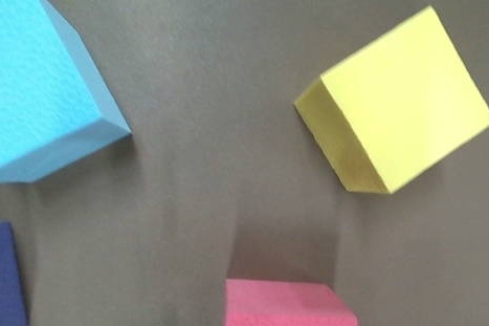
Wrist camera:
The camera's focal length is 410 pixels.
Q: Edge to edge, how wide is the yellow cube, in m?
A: 0.081 metres.
